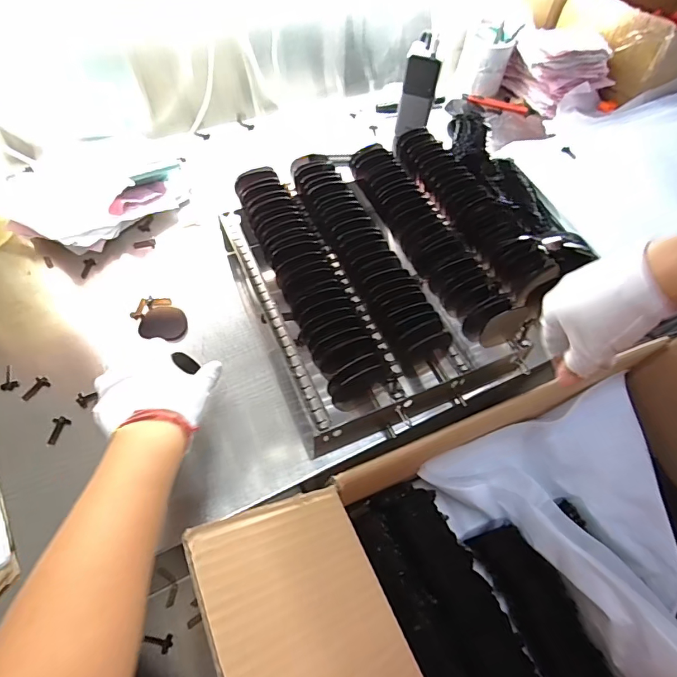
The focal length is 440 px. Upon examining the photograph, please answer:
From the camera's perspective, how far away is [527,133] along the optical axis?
0.819m

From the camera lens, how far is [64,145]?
2.247 ft

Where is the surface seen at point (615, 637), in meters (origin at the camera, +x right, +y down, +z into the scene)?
(0.262, 0.283, 0.413)

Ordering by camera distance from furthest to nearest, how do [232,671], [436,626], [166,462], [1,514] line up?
[436,626] → [1,514] → [166,462] → [232,671]

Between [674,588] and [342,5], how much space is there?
1.025 m

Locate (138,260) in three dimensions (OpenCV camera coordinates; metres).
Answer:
(-0.281, -0.110, 0.614)

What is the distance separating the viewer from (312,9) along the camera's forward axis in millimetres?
837

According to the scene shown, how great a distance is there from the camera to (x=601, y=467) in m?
0.503

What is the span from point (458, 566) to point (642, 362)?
12.59 inches

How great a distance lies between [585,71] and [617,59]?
8.5 centimetres

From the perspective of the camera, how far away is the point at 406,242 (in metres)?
0.480

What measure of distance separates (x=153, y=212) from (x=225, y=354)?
0.251 meters

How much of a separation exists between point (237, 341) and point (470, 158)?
483mm

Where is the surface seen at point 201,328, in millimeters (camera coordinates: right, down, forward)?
(-159, -12, 508)

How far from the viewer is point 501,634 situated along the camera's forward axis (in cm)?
44.0

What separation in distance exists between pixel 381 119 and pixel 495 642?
2.535 feet

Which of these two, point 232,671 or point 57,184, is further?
point 57,184

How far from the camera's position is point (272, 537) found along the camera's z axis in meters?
0.300

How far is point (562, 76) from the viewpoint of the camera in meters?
0.778

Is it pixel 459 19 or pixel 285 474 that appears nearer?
pixel 285 474

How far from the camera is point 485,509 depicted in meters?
0.527

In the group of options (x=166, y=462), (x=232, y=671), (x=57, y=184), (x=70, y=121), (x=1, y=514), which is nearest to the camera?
(x=232, y=671)
